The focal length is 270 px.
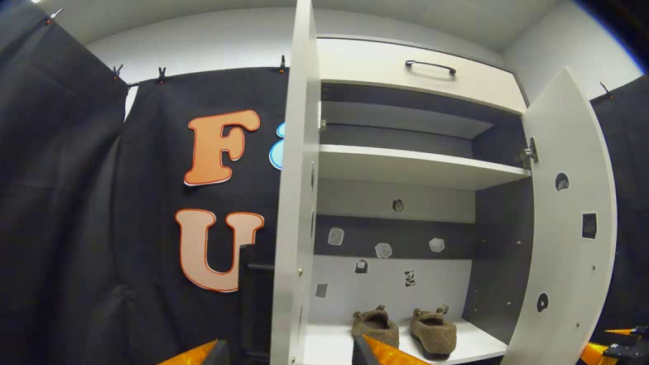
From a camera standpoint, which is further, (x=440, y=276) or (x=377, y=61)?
(x=440, y=276)

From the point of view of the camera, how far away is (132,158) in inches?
33.08

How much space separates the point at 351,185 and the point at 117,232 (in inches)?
34.75

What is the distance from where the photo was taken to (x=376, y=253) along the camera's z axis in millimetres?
693

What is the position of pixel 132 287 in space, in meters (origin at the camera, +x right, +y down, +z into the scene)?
(-0.701, 0.415, 0.705)

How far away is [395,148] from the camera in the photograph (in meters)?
0.76

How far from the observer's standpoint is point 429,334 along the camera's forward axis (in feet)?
1.37

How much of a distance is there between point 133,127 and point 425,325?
125.5 cm

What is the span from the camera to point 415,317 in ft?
1.73

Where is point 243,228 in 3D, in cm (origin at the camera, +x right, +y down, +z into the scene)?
(-25.7, 16.5, 80.4)

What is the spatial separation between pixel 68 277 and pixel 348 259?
3.036 feet

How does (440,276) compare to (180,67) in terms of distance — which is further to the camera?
(180,67)

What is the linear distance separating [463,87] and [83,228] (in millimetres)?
1213

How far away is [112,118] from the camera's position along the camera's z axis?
2.700ft

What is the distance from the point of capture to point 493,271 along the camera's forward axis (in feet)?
1.86

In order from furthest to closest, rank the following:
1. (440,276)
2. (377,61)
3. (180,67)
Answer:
1. (180,67)
2. (440,276)
3. (377,61)

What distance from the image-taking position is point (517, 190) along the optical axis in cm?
52.5

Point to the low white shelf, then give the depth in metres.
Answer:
(332, 346), 0.478 metres

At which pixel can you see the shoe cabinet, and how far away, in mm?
[415, 170], 574 mm
